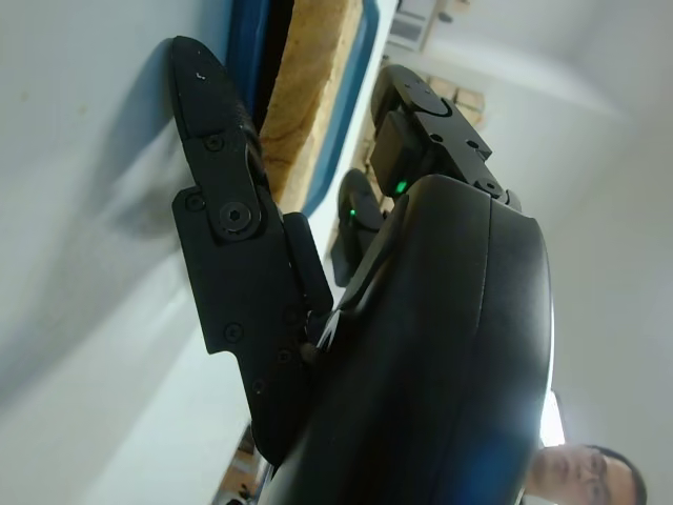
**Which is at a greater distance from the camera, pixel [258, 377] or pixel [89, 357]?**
pixel [89, 357]

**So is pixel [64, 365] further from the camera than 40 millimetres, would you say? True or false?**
true

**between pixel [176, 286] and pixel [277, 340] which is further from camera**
pixel [176, 286]

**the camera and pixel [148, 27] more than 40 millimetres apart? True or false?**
true

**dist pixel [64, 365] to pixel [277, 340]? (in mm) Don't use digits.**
sixty-seven millimetres

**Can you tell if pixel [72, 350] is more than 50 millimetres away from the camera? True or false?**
true

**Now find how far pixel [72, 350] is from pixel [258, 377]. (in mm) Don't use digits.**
sixty millimetres

